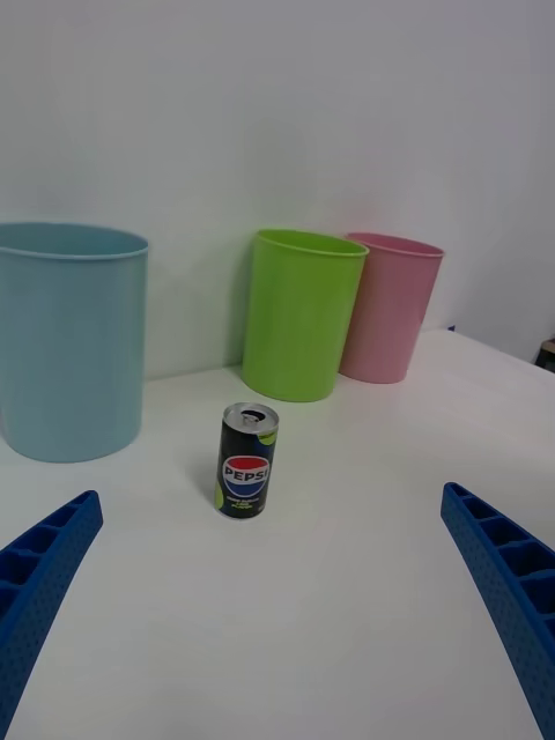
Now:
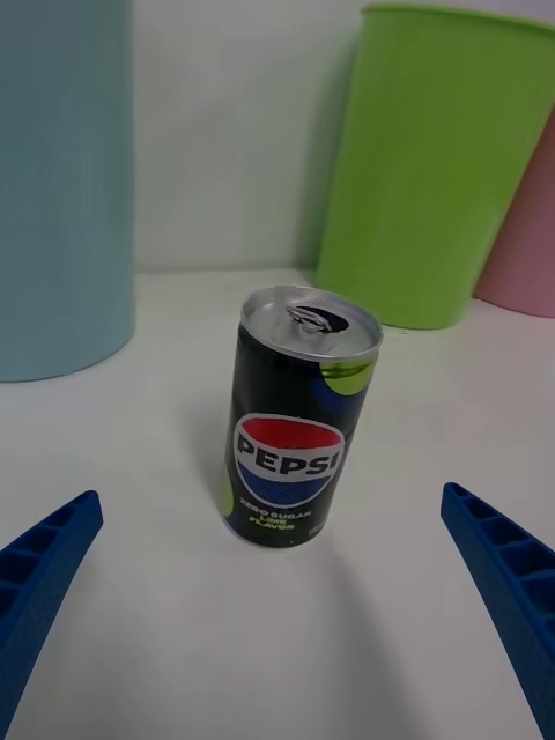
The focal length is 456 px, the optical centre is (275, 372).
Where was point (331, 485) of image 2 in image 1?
[265, 484]
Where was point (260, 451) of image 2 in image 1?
[236, 472]
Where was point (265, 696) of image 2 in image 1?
[249, 566]
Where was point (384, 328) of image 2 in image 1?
[287, 403]
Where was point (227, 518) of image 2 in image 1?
[220, 509]
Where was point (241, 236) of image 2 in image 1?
[192, 352]
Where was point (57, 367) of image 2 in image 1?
[110, 448]
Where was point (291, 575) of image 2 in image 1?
[253, 527]
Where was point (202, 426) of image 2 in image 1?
[196, 470]
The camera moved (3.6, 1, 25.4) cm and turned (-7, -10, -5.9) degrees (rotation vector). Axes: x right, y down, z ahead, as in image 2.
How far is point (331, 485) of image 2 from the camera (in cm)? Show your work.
In image 1: (265, 484)
Lens distortion: small
With the camera's turn undone = (265, 484) rotated by (7, 10, 5.9) degrees = (336, 430)
Shift in y = 430 - 485 = -55 px
Pixels from centre = 430 - 372 = 58 px
Depth = (focal length * move down - pixels from centre * move ahead) / shift = (456 * 1 - 58 * 25.4) / (-55) = (456 - 1473.2) / (-55) = -1017.2 / (-55) = 18.5 cm
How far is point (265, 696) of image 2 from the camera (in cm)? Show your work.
In image 1: (249, 566)
Lens distortion: small
With the camera's turn undone = (249, 566) rotated by (7, 10, 5.9) degrees = (312, 504)
Shift in y = 504 - 696 = -192 px
Pixels from centre = 504 - 372 = 132 px
Depth = (focal length * move down - pixels from centre * move ahead) / shift = (456 * 1 - 132 * 25.4) / (-192) = (456 - 3352.8) / (-192) = -2896.8 / (-192) = 15.1 cm
